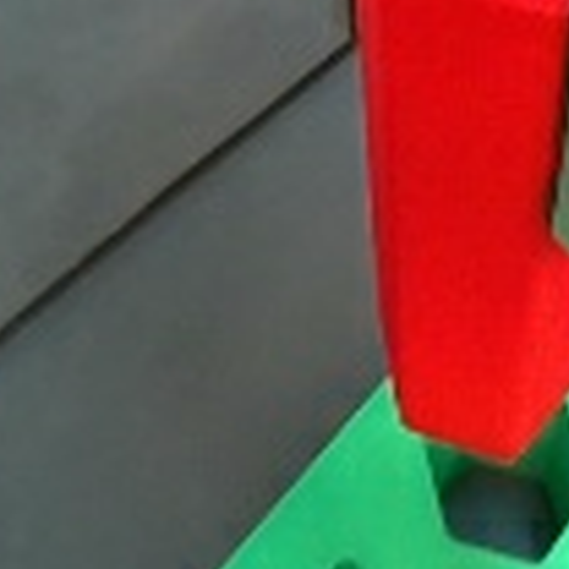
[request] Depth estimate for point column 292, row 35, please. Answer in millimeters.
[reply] About 412 millimeters from the camera.
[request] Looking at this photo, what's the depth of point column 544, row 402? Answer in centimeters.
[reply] The depth is 16.9 centimeters.
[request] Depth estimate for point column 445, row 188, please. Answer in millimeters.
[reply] It's 129 millimeters away.
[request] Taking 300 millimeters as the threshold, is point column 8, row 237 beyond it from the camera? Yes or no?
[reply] Yes.
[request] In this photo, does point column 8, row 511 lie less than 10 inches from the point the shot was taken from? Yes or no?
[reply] No.
